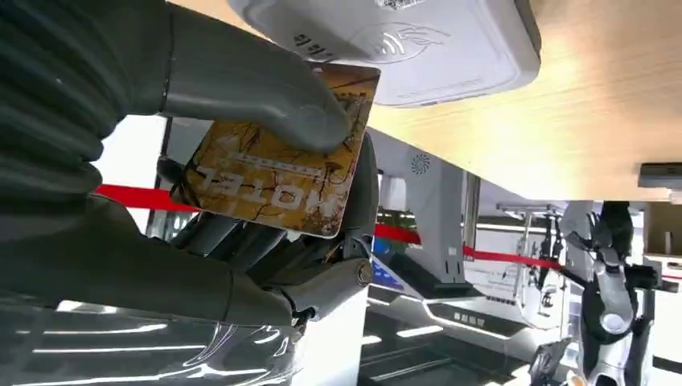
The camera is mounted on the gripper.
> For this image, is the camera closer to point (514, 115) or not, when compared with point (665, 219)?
Yes.
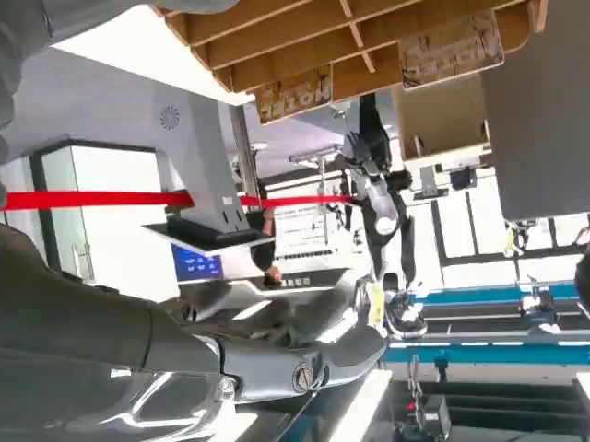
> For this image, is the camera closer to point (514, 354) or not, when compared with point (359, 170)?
No.
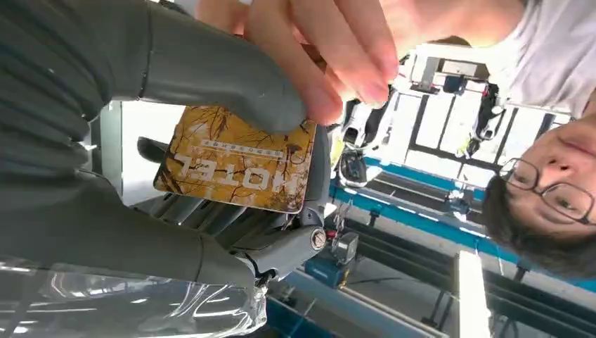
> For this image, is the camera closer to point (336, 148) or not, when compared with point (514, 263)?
Yes.
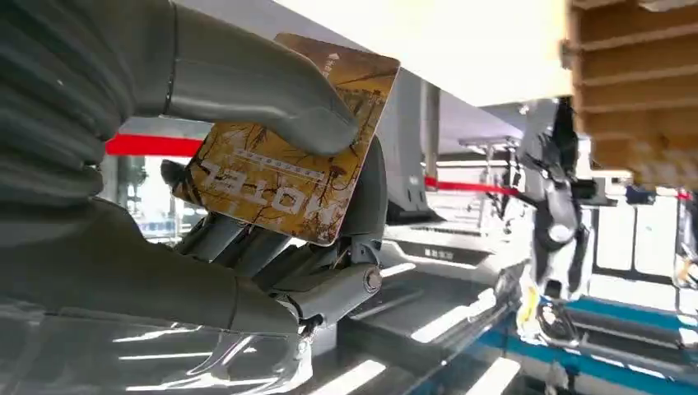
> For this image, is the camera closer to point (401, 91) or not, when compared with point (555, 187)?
Yes.
